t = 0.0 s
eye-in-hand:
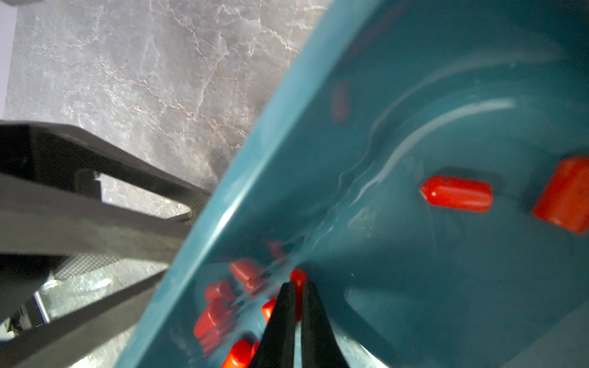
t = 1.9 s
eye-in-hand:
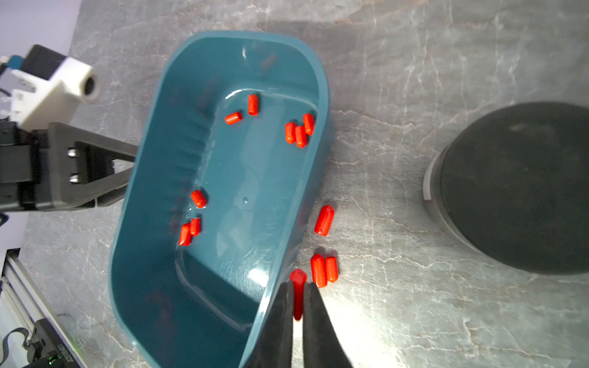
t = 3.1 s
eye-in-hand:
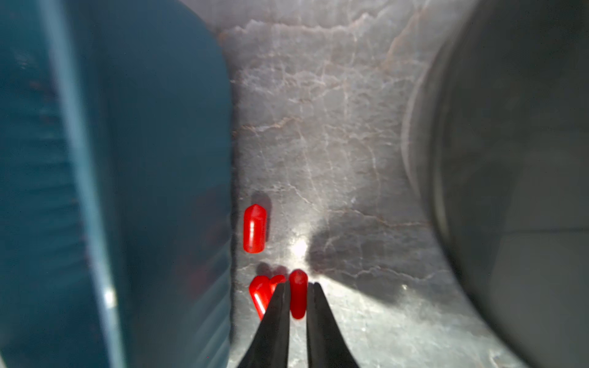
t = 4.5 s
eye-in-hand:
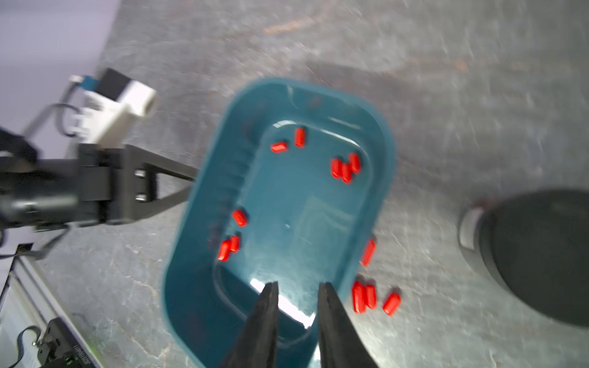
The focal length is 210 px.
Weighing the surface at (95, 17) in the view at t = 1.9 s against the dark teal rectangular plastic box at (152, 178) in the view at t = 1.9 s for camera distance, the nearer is the dark teal rectangular plastic box at (152, 178) in the view at t = 1.9 s.
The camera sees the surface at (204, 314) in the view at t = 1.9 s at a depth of 8.1 inches.
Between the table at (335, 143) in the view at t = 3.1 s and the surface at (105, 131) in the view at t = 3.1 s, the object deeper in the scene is the table at (335, 143) in the view at t = 3.1 s.
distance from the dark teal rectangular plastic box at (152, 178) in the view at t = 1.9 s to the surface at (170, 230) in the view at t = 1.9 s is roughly 2.5 inches
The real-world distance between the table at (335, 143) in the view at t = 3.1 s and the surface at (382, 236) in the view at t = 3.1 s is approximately 1.7 inches.
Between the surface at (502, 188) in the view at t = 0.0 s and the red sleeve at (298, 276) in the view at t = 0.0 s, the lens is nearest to the surface at (502, 188) in the view at t = 0.0 s.
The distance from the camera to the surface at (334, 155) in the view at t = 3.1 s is 3.5 inches.
